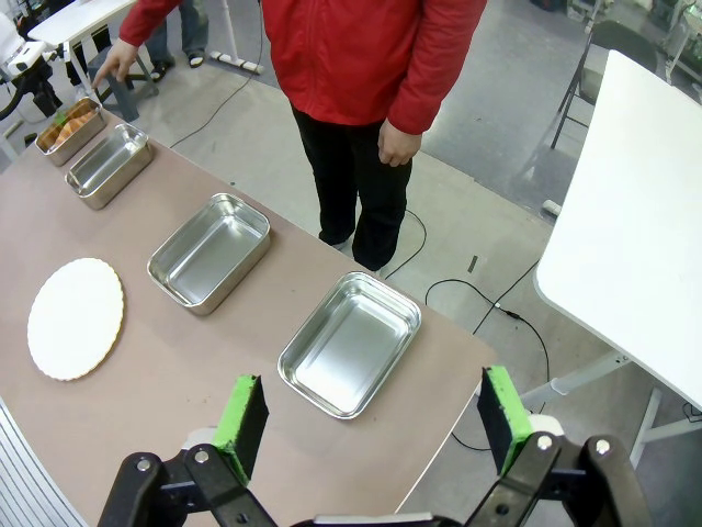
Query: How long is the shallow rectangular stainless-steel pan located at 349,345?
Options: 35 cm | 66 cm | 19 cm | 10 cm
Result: 19 cm
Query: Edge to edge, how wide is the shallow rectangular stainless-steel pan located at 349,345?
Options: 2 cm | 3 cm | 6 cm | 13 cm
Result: 13 cm
